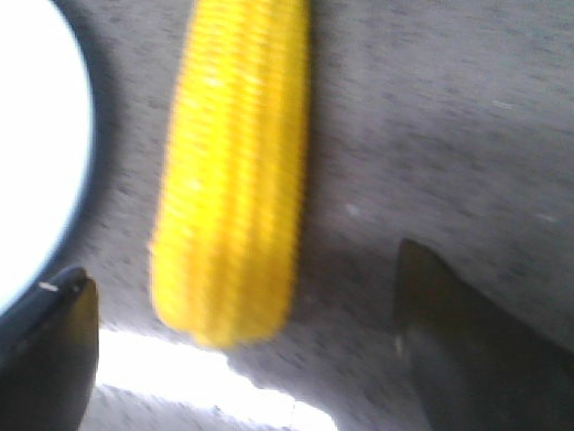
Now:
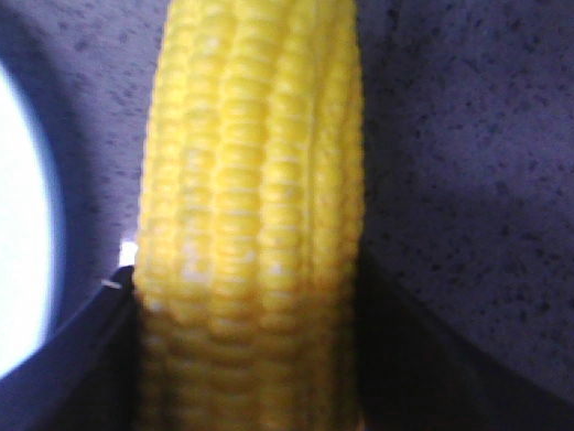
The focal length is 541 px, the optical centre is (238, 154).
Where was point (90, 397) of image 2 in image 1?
on the gripper
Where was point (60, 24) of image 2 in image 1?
[101, 7]
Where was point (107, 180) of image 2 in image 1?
[127, 104]
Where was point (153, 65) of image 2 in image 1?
[164, 30]
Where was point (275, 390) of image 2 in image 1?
moved
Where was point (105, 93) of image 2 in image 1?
[129, 48]
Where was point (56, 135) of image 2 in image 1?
[94, 77]
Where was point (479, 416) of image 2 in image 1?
on the gripper
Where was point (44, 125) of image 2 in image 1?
[86, 70]
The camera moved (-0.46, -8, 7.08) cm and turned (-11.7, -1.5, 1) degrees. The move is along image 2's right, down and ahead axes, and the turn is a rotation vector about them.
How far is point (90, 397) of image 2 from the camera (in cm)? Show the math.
Match in image 1: it moves with the camera, so can't triangulate
Depth by eye ≈ 7.0 cm
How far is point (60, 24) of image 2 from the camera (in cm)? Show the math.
Match in image 1: (101, 7)
Lens distortion: small
Corrected for the turn = (101, 7) rotated by (11.7, 1.5, -1) degrees = (102, -116)
Disparity in y = -116 - 24 = -140 px
Pixels from centre = -116 - 154 = -270 px
Depth = (focal length × move down - pixels from centre × move ahead) / disparity = (541 × (-8) - (-270) × 7.08) / (-140) = (-4328 - (-1911.6)) / (-140) = -2416.4 / (-140) = 17.3 cm
